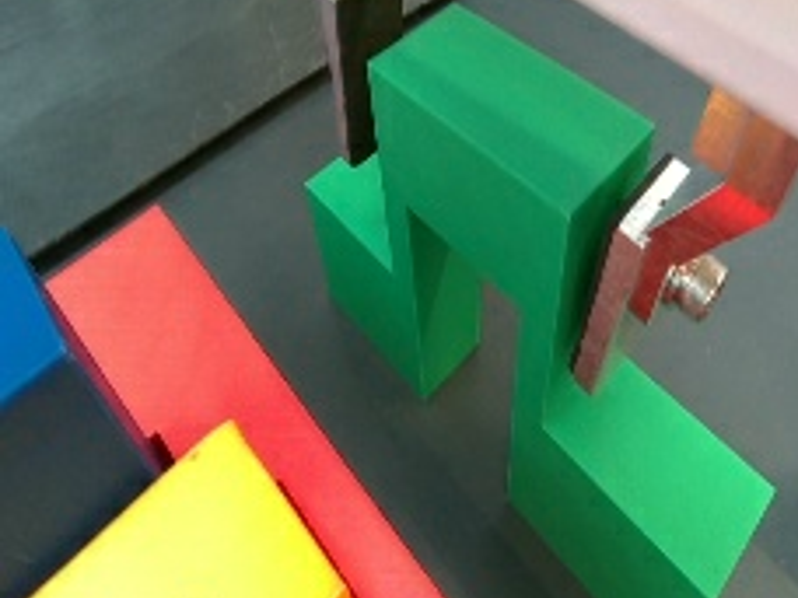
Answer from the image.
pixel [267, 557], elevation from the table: 0.081 meters
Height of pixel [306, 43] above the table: 0.018 meters
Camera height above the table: 0.169 meters
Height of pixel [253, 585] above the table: 0.081 meters
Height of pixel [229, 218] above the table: 0.000 meters
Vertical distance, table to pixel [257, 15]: 0.033 meters
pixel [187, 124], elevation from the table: 0.016 meters
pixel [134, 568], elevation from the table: 0.082 meters
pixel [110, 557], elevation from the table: 0.082 meters
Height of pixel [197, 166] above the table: 0.000 meters
